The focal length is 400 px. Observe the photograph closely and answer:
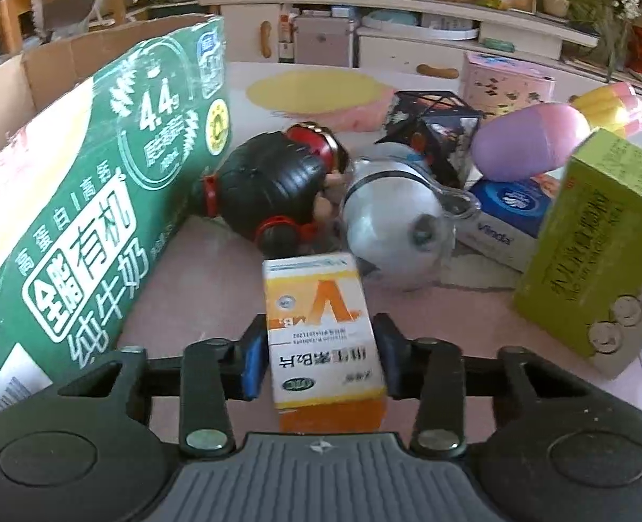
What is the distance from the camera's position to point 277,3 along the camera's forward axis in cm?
112.1

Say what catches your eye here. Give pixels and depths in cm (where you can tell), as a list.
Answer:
- blue tissue pack [507, 216]: 17.8 cm
- big green milk carton [55, 237]: 11.5 cm
- black round toy [268, 189]: 18.2 cm
- dark lantern cube [433, 125]
- white-grey toy [390, 221]

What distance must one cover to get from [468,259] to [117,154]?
0.578 feet

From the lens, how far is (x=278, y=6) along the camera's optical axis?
112.4 centimetres

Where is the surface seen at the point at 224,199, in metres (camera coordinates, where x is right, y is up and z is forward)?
(-0.048, 0.030, 0.193)

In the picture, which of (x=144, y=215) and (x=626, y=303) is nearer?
(x=626, y=303)

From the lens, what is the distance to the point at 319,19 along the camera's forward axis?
1099 mm

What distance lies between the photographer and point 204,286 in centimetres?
19.4

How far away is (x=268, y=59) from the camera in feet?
4.16

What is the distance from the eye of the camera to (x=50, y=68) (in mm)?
238

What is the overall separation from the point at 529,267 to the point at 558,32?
1166 mm

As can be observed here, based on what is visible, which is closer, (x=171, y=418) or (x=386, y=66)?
(x=171, y=418)

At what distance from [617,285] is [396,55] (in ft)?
3.89

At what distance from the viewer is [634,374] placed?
14.2 cm

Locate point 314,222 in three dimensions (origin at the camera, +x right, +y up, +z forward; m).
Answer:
(-0.003, 0.019, 0.195)

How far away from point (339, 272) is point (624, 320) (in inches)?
4.75

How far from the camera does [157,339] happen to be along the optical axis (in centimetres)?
16.9

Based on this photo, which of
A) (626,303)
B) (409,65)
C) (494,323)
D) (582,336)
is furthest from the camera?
(409,65)
